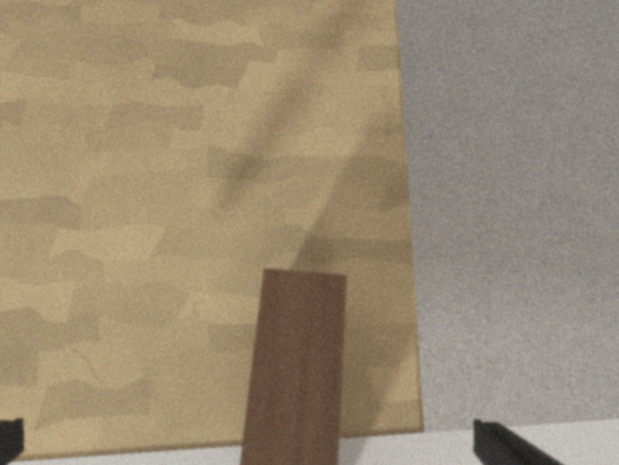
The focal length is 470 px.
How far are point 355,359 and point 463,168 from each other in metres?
1.19

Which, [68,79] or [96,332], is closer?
[96,332]

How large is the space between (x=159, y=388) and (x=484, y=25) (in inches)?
62.96

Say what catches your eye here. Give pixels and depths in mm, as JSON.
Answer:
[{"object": "block", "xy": [295, 381], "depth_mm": 121}]

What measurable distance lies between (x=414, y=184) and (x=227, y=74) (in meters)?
1.08

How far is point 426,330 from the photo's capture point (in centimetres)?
108.5

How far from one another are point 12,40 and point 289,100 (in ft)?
0.43

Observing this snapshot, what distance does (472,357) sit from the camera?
1.06 meters

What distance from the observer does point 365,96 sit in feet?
0.68

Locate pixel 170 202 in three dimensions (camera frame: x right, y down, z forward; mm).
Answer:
(-54, -12, 184)

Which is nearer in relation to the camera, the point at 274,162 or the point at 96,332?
the point at 96,332

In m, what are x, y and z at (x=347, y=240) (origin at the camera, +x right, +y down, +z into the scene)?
(0.014, 0.003, 0.179)

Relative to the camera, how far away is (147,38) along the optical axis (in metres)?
0.22

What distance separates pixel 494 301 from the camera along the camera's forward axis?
1.12 metres

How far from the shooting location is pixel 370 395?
15.7 centimetres

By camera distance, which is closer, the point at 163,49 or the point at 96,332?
the point at 96,332

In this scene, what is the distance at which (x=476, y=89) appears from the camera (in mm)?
1369

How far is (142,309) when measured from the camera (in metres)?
0.17
